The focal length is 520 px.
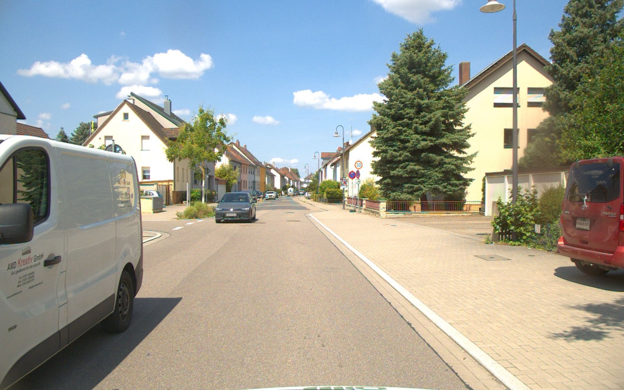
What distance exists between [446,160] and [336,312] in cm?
2478

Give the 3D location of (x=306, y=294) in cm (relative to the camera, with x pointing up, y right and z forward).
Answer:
(-150, -16, 800)

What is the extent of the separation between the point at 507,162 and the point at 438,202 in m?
5.56

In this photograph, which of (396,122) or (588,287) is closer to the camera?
(588,287)

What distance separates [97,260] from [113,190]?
2.71 feet

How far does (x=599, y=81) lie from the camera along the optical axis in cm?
1484

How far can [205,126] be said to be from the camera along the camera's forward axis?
34367mm

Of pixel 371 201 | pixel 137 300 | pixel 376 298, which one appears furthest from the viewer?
pixel 371 201

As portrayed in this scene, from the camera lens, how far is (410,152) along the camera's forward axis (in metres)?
31.1

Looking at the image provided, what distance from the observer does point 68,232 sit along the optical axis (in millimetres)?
4253

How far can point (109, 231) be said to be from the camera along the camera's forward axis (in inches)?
203

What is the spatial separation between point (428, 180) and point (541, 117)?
12.1m

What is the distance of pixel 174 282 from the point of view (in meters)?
8.94

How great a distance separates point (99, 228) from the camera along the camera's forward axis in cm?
493

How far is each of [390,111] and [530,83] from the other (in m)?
12.1

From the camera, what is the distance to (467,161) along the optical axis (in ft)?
121

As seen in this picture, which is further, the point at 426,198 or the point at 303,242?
the point at 426,198

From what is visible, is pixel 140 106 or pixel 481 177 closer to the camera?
pixel 481 177

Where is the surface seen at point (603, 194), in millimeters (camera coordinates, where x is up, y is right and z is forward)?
(-45, 4283, 7857)

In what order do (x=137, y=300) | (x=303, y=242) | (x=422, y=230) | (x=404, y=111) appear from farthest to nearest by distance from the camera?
(x=404, y=111)
(x=422, y=230)
(x=303, y=242)
(x=137, y=300)

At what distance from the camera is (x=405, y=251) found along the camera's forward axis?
1336 centimetres

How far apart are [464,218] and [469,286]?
20219 mm

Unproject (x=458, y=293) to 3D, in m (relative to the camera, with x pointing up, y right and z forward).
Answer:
(-1.47, 2.14, 7.95)
